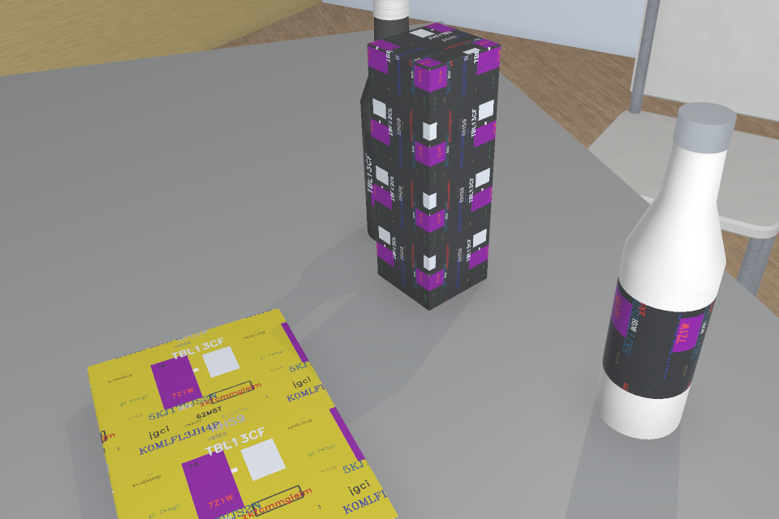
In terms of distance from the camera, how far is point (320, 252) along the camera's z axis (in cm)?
71.0

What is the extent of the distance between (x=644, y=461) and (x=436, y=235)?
22.7 centimetres

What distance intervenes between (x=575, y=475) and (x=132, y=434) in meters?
0.295

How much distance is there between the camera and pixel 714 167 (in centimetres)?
40.7

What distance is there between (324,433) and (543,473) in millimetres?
149

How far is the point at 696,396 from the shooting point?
1.788 feet

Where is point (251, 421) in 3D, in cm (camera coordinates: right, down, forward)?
(-9.2, 10.8, 49.4)

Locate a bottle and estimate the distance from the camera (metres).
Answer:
[668, 283], 0.437 metres

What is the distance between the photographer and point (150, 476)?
459 millimetres

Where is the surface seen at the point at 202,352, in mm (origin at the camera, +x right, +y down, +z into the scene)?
(-140, 69, 551)

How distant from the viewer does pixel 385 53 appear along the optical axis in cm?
54.0

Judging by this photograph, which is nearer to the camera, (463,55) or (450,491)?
(450,491)

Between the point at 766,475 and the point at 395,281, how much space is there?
32.2 cm

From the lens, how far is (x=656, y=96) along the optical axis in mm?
1810

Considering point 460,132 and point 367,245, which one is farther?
point 367,245

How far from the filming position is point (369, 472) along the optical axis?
457 mm

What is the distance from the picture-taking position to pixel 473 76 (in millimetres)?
539

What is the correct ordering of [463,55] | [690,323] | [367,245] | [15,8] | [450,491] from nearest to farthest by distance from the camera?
[690,323]
[450,491]
[463,55]
[367,245]
[15,8]
